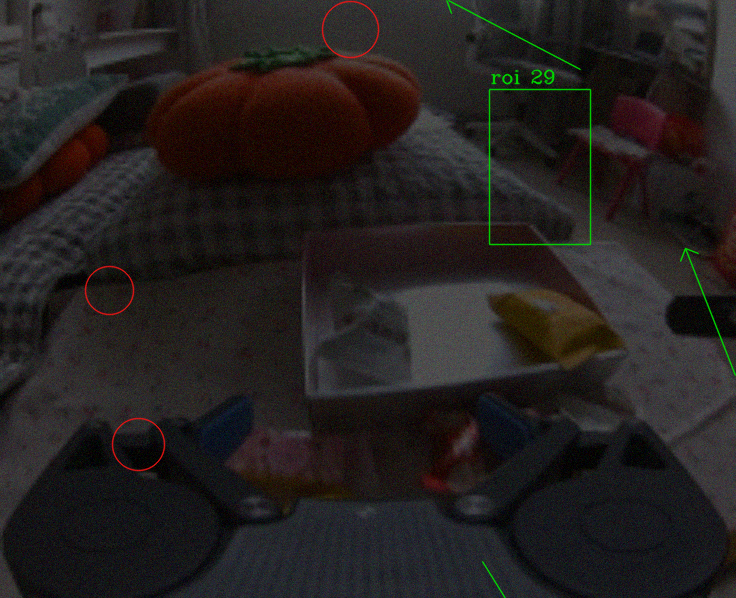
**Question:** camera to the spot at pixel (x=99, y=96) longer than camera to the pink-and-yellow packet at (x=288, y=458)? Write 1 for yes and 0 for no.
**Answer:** 1

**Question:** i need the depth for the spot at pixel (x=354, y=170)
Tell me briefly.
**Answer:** Looks like 16.7 in.

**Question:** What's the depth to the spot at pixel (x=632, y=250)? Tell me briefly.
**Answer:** Close to 41.9 in.

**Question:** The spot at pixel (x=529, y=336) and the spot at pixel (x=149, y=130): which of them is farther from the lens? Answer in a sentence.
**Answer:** That would be the spot at pixel (x=149, y=130).

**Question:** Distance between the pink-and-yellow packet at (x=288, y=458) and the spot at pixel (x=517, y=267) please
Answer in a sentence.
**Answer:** It's about 12.5 in.

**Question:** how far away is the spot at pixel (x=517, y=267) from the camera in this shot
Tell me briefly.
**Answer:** About 15.6 in from the camera.

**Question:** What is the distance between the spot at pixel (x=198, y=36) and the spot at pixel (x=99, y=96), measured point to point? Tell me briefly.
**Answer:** Roughly 54.0 in.

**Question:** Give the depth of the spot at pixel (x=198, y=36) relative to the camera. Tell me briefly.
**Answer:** Close to 54.9 in.

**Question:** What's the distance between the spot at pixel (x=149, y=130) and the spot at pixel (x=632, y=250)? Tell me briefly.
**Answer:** Around 55.1 in.

